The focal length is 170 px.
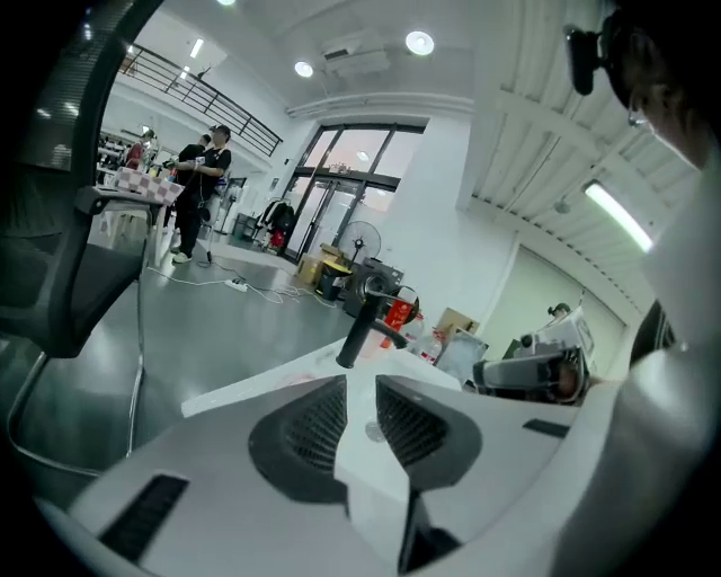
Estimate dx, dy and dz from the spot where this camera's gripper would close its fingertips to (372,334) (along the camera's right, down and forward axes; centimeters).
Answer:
(2.7, 6.2, 32.3)

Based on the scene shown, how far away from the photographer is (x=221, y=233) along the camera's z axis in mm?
3892

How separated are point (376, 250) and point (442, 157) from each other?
229.7 centimetres

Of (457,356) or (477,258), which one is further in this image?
(477,258)

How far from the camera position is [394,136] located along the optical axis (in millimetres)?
3231

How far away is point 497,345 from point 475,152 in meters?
2.828

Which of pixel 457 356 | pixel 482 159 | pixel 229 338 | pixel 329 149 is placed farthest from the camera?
pixel 329 149

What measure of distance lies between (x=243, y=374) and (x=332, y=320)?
130.9 centimetres

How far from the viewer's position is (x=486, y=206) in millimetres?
2347

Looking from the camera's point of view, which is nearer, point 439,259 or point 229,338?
point 229,338

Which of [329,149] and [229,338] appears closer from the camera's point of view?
[229,338]

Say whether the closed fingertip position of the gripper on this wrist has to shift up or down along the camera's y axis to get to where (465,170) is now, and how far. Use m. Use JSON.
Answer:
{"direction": "up", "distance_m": 1.581}

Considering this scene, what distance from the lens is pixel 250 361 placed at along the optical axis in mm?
856

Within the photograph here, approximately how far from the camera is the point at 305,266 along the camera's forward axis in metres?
3.021

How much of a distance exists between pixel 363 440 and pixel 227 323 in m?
1.229

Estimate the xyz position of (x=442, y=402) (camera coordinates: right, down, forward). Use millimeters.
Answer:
(40, 54, 68)

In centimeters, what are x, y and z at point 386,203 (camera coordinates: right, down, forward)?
(59.6, -185.7, 334.2)

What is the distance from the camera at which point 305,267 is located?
9.901 feet

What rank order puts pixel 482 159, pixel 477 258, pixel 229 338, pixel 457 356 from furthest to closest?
pixel 477 258 → pixel 457 356 → pixel 482 159 → pixel 229 338

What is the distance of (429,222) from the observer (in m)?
2.731

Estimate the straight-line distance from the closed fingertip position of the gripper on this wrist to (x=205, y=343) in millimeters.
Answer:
1121

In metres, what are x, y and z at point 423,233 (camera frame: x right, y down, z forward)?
(1.125, -0.995, 2.782)

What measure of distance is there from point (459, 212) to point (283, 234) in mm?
4016

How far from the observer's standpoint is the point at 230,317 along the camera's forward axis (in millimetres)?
1095

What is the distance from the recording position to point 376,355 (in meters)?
0.501

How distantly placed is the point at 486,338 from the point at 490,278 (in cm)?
99.9

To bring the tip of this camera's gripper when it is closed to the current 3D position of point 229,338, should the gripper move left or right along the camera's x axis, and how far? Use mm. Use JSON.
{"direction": "left", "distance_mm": 834}
